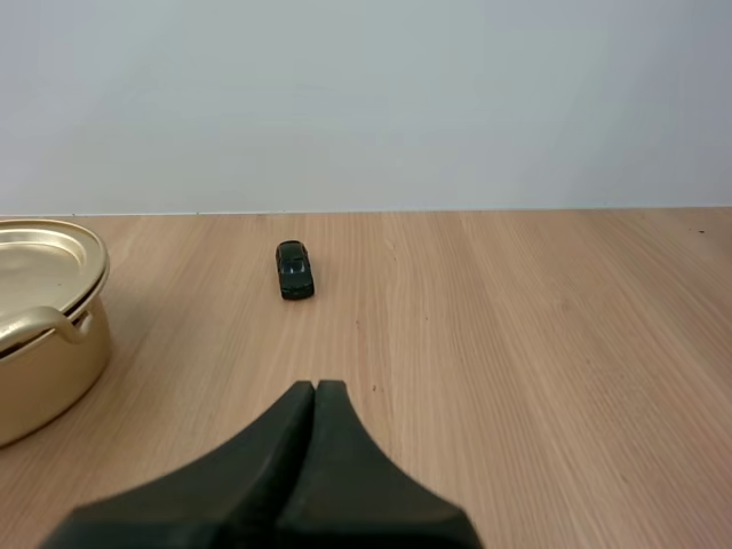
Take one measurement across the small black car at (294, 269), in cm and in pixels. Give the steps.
Physical size ≈ 2.6 cm
Opposite edges: (278, 272), (310, 267)
Size in the image = √((310 - 278)² + (272 - 267)²) = 32 px
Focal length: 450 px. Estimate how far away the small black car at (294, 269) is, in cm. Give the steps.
Distance from the camera = focal length · physical size / size in the image = 450 · 2.6 / 32 = 36.6 cm
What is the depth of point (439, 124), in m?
0.433
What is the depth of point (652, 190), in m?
0.477
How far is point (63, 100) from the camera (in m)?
0.414
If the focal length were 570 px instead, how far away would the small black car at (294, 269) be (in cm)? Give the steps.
Distance from the camera = focal length · physical size / size in the image = 570 · 2.6 / 32 = 46.3 cm
